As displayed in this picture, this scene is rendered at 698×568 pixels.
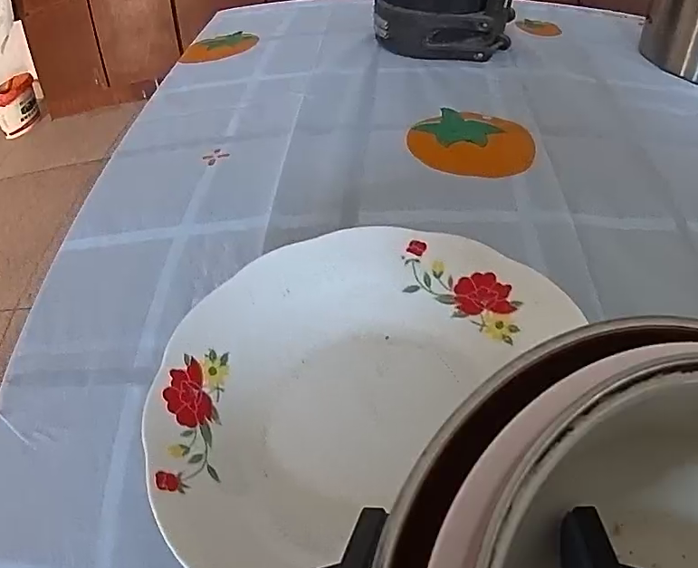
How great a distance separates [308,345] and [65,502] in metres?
0.14

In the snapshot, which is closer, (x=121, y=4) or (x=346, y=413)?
(x=346, y=413)

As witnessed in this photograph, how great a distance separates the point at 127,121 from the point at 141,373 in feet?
7.71

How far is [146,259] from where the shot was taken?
12.88 inches

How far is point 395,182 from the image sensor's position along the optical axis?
0.35 metres

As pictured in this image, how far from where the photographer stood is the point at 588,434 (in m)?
0.09

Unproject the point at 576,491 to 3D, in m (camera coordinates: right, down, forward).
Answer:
(0.044, 0.041, 0.097)

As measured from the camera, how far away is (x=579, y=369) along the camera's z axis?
95 millimetres

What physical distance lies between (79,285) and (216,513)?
0.20m

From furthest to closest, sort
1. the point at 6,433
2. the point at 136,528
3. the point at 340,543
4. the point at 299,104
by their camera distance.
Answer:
1. the point at 299,104
2. the point at 6,433
3. the point at 136,528
4. the point at 340,543

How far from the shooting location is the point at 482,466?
8.2cm

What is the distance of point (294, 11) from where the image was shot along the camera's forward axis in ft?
2.04

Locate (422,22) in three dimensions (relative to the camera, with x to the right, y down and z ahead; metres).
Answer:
(0.054, -0.239, 0.463)

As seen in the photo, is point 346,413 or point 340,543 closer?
point 340,543

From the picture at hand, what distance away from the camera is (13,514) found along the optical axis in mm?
222

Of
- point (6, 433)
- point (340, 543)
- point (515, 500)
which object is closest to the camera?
point (515, 500)

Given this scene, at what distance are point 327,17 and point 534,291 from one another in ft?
1.62

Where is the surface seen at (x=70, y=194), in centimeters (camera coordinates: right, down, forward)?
(-109.2, -37.9, 195.5)

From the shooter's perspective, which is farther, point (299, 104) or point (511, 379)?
point (299, 104)

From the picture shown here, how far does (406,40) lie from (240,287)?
1.128 feet

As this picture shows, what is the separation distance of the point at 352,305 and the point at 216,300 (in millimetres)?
60

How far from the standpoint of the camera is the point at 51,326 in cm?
30.1

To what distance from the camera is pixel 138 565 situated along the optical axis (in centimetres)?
20.1
